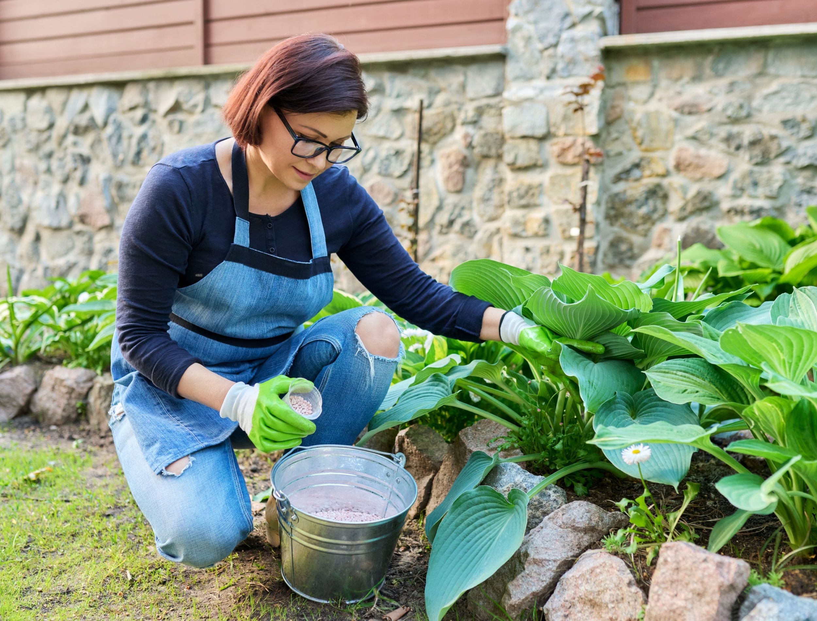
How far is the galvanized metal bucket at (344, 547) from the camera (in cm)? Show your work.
Edges: (347, 445), (347, 602)
True size ≈ 31.9 cm
Size in the image = 602 - 445 = 157 px
Focal length ≈ 680 px
Distance = focal length × true size / size in the image = 680 × 31.9 / 157 = 138.2 cm
